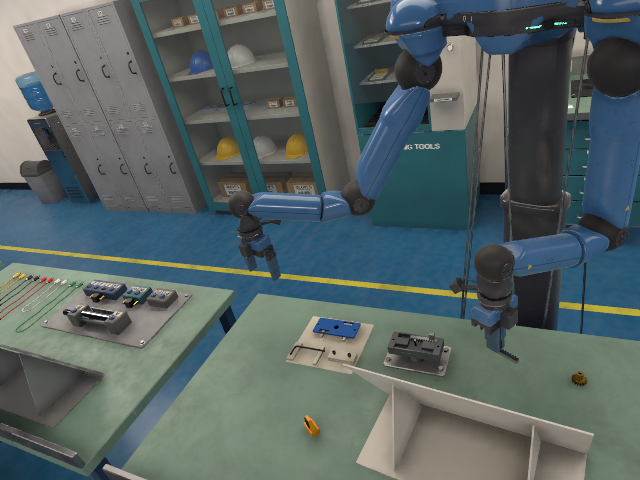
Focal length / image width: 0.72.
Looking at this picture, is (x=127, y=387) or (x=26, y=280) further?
(x=26, y=280)

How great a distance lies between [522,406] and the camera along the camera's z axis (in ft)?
3.40

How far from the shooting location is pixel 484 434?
99.7cm

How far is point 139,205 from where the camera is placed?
15.012ft

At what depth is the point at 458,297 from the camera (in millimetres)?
2636

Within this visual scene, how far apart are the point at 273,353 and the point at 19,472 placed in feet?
5.80

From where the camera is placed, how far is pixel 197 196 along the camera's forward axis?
4.31 meters

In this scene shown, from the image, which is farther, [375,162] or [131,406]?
[131,406]

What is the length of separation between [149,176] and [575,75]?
3468 mm

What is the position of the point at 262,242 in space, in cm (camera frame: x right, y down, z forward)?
(-15.8, 0.7, 128.2)

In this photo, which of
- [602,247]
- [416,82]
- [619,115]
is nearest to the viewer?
[619,115]

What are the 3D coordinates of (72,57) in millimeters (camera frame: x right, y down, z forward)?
(-2047, -1509, 3848)

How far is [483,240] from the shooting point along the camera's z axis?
9.994 ft

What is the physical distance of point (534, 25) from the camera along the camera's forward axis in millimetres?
900

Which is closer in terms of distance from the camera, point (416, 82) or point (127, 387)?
point (416, 82)

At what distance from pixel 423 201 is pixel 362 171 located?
2.07 meters

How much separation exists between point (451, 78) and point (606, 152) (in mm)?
1919

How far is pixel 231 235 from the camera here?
3823 mm

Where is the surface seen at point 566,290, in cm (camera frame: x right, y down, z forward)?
(132.8, 27.2, 250.8)

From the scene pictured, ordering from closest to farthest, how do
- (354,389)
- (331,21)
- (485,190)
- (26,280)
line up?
(354,389), (26,280), (331,21), (485,190)

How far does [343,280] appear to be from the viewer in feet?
9.81

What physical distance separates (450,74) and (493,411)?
2.29 metres

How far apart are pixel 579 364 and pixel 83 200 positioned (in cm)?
519.1
